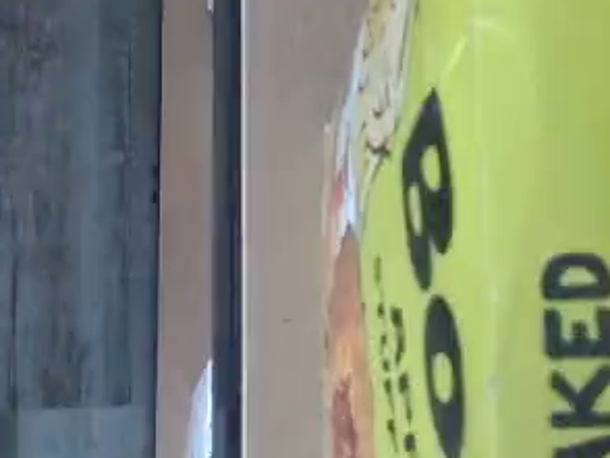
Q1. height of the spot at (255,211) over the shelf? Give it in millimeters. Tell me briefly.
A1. Measured up from the shelf, the spot at (255,211) is at 0 millimeters.

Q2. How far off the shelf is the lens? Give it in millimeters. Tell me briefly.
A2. The camera is 268 millimeters above the shelf.

